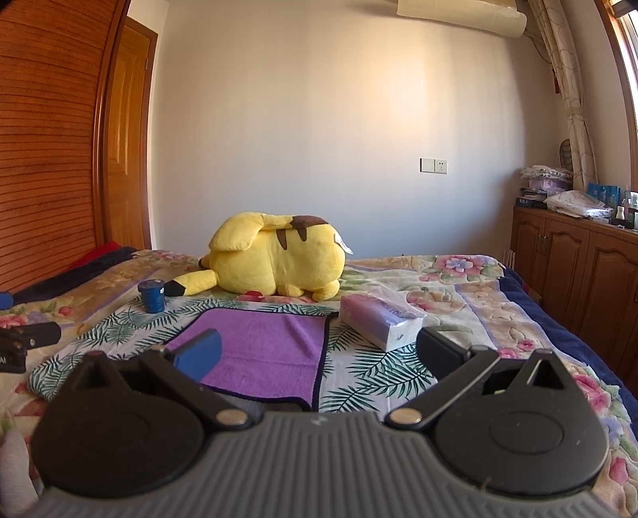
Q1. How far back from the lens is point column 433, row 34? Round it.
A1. 1.37 metres.

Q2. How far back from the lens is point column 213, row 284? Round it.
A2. 0.75 metres.

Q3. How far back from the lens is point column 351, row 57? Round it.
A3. 1.49 metres.

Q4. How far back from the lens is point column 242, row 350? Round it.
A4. 0.48 metres.

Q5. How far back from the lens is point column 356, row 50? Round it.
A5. 1.47 metres.

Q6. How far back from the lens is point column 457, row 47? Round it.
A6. 1.37 metres.

